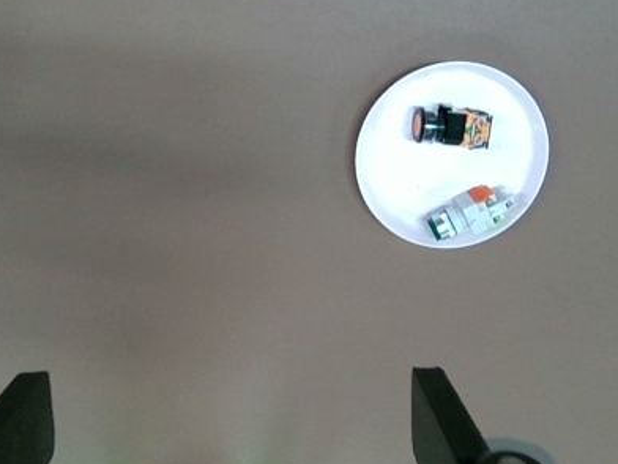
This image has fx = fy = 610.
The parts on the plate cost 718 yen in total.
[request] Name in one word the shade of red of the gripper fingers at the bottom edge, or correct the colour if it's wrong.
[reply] Black
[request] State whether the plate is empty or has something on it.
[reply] The plate has two small devices on it.
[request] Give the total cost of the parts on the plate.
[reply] 718 yen
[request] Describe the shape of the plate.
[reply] The plate is round.
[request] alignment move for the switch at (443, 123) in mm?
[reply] right 175 mm, then up 45 mm
